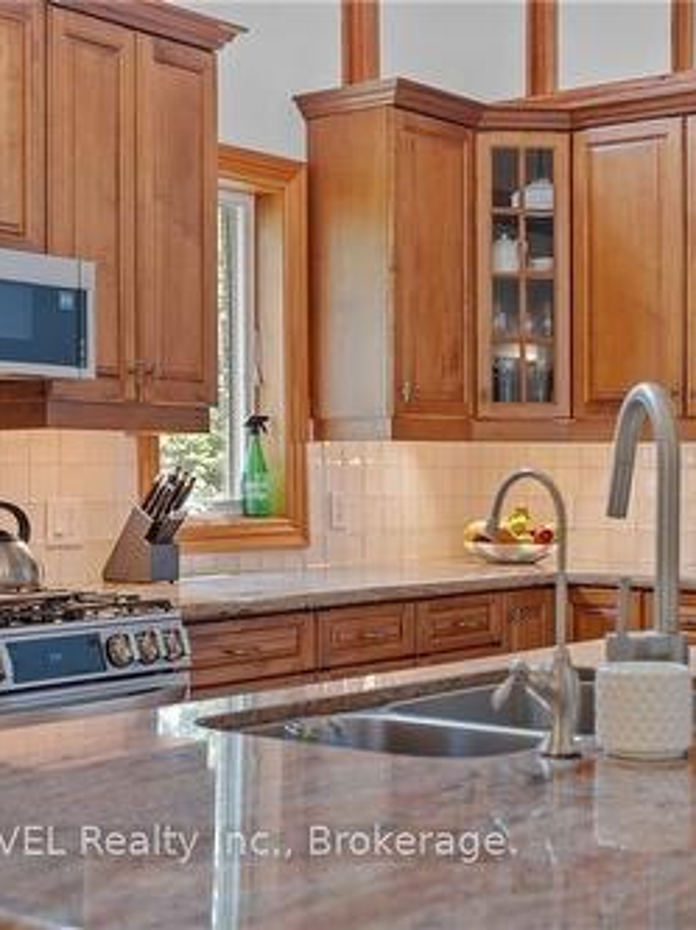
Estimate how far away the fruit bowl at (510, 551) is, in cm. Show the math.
Edge pixels: (466, 547), (554, 548)
Real size ≈ 28.5 cm
Size in pixels = √((554 − 466)² + (548 − 547)²) = 88 px
Focal length ≈ 1670 px
Distance = focal length × real size ÷ size in pixels = 1670 × 28.5 ÷ 88 = 540.9 cm
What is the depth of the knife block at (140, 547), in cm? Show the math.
Edge pixels: (103, 568), (180, 568)
Real size ≈ 20.5 cm
Size in pixels = 180 − 103 = 77 px
Distance = focal length × real size ÷ size in pixels = 1670 × 20.5 ÷ 77 = 444.6 cm
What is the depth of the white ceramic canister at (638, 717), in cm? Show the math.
Edge pixels: (594, 711), (694, 711)
Real size ≈ 11.1 cm
Size in pixels = 694 − 594 = 100 px
Distance = focal length × real size ÷ size in pixels = 1670 × 11.1 ÷ 100 = 185.4 cm
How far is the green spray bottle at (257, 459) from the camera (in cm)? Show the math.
Edge pixels: (253, 413), (257, 517)
Real size ≈ 32.6 cm
Size in pixels = √((257 − 253)² + (517 − 413)²) = 104 px
Distance = focal length × real size ÷ size in pixels = 1670 × 32.6 ÷ 104 = 523.5 cm
